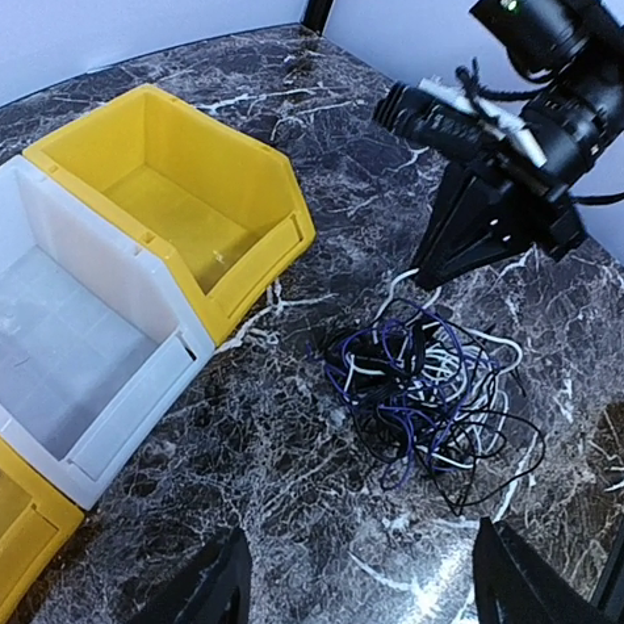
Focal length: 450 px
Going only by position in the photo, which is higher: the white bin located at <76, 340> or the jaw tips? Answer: the white bin located at <76, 340>
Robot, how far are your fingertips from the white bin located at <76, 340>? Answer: 24.5 cm
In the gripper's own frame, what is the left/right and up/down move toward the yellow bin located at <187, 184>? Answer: left 14.0 cm, then up 4.2 cm
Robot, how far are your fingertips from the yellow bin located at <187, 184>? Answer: 32.7 cm
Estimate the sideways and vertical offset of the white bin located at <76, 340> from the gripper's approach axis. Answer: left 18.2 cm, then down 3.4 cm
